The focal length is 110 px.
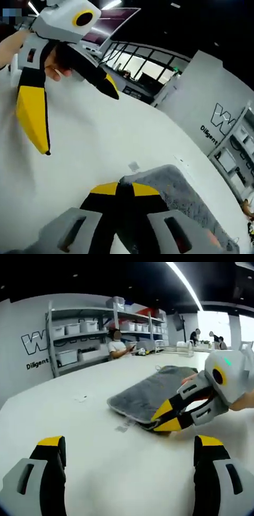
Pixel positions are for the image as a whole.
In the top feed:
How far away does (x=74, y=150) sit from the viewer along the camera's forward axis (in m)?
0.14

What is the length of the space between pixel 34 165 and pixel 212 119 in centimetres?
268.5

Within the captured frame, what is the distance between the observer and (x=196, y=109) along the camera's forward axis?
213.7cm

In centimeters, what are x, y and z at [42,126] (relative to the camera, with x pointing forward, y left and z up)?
(6.7, 6.3, 0.1)

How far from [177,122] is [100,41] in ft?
8.11

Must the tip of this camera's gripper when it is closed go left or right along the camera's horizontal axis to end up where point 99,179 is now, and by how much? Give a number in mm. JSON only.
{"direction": "left", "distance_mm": 40}

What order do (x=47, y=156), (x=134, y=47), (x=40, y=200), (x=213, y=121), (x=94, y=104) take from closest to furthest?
(x=40, y=200), (x=47, y=156), (x=94, y=104), (x=213, y=121), (x=134, y=47)

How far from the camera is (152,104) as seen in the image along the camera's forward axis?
2460mm

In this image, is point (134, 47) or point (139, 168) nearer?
point (139, 168)

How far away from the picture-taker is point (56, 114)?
0.550 feet

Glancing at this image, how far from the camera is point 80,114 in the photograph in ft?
0.70

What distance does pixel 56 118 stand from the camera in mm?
161

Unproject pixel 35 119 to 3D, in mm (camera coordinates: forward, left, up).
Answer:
(64, 69, 7)

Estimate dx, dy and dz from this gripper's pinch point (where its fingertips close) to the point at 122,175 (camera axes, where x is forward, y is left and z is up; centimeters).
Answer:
(2.3, 1.2, -0.7)

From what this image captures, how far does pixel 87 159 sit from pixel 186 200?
169 millimetres

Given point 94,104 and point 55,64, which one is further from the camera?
point 94,104

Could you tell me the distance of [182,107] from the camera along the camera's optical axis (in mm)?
2318

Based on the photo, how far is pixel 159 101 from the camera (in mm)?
2385

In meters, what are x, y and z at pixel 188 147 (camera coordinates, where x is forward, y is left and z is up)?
(0.521, -0.327, -0.106)

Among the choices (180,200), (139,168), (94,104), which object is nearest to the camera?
(180,200)

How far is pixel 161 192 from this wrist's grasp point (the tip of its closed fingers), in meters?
0.05

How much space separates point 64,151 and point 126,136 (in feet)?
0.48

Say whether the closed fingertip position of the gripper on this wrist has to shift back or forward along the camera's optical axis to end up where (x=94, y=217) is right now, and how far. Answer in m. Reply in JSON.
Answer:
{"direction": "back", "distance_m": 0.077}

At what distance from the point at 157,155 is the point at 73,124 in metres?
0.20

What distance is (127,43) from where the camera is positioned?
4.51m

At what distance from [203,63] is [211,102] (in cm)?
98.1

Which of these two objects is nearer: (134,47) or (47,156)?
(47,156)
